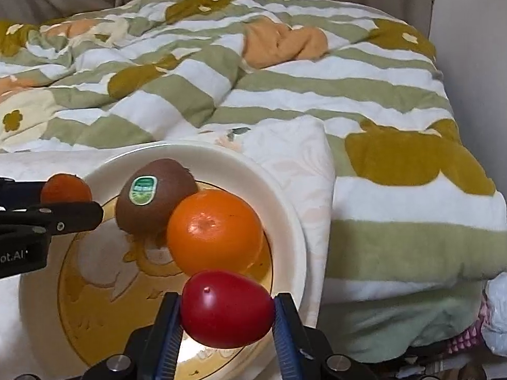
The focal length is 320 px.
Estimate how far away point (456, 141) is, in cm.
41.1
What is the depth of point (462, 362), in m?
0.54
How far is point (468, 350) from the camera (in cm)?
52.8
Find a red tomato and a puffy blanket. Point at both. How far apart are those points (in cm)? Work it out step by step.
Red tomato: at (225, 310), depth ~ 10.5 cm
Puffy blanket: at (65, 67), depth ~ 80.0 cm
Offset across the image ~ 70.8 cm
Depth offset = 80.0 - 10.5 = 69.5 cm
Distance = sqrt(offset across the image**2 + depth offset**2) = sqrt(70.8**2 + 69.5**2) = 99.2 cm
